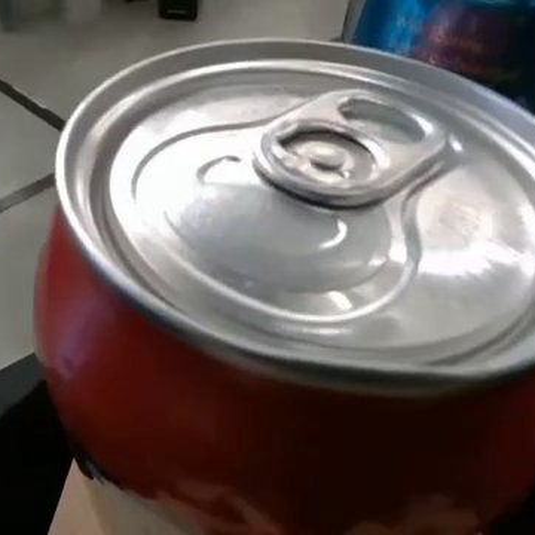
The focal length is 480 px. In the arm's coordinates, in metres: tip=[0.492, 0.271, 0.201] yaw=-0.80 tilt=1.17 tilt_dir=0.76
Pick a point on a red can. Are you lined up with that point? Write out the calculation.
Red can: pixel (320, 297)
Going straight down, the gripper lands at: (248, 355)
Offset right in the picture ≈ 0.006 m
Offset up in the picture ≈ -0.018 m, ignoring height (the point only appears above the landing spot because of the viewpoint)
Picture right, in the arm's axes = (cos(yaw), sin(yaw)) = (cos(-0.80), sin(-0.80)) = (0.697, -0.717)
Picture up, in the arm's axes = (-sin(yaw), cos(yaw)) = (0.717, 0.697)
Move = offset right * picture right + offset up * picture up = 0.006 * (0.697, -0.717) + (-0.018) * (0.717, 0.697) = (-0.009, -0.017) m
Goal = tip + move = (0.492, 0.271) + (-0.009, -0.017) = (0.483, 0.254) m
Distance to move = sqrt((-0.009)^2 + (-0.017)^2) = 0.019 m
Lined up (within 0.02 m)? 0.019 < 0.02, so yes
